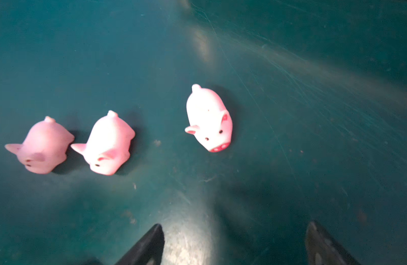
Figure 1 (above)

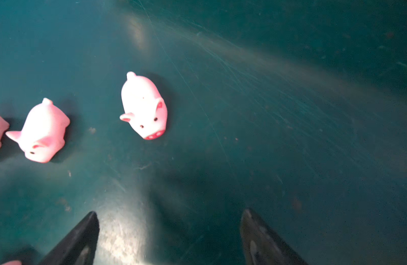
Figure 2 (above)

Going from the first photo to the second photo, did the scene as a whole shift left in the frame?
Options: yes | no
yes
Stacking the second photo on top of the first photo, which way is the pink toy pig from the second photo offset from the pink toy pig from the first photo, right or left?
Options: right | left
left
